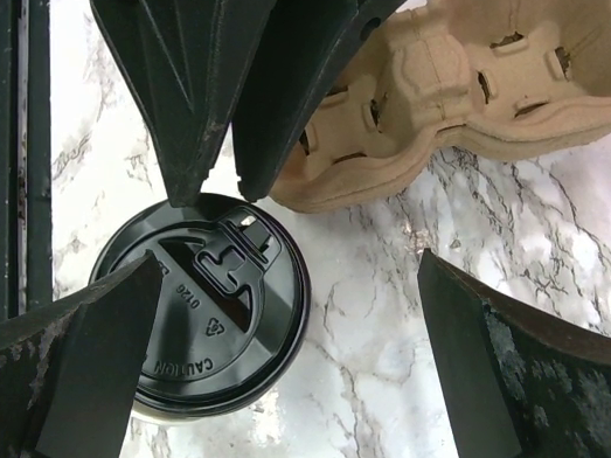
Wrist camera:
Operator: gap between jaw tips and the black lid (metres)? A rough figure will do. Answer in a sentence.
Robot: I estimate 0.04 m.
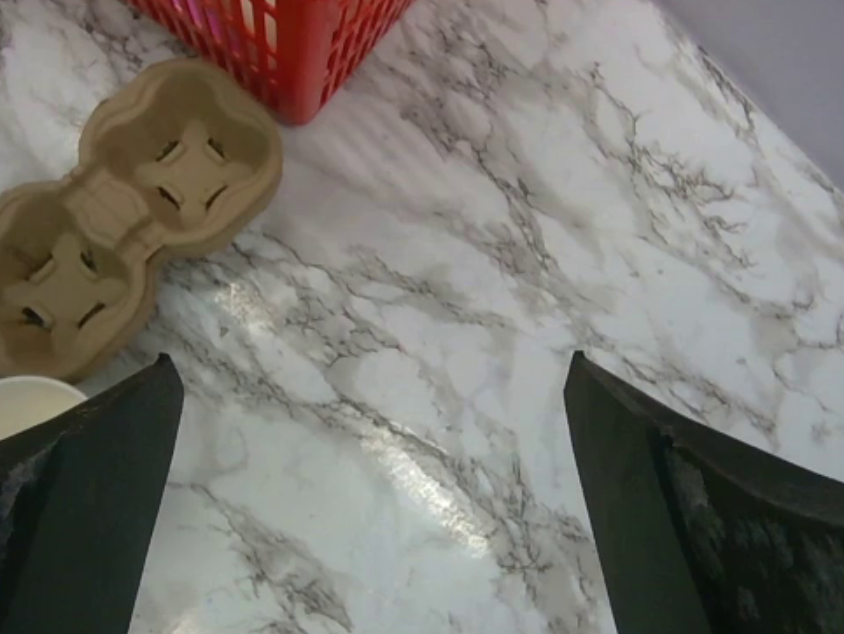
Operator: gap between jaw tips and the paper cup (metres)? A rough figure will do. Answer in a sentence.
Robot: I estimate 0.26 m.
